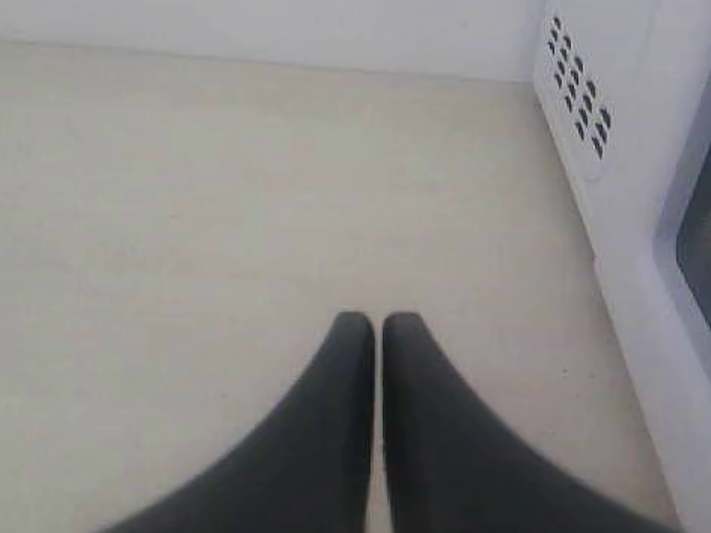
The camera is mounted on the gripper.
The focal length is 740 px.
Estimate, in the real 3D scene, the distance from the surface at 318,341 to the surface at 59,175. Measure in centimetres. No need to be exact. 23 cm
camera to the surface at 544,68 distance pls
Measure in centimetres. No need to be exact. 59 cm
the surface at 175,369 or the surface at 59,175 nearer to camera The surface at 175,369
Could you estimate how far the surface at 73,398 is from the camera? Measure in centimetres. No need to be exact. 35 cm
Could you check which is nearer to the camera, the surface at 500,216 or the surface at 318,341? The surface at 318,341
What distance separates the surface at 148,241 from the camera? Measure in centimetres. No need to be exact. 45 cm
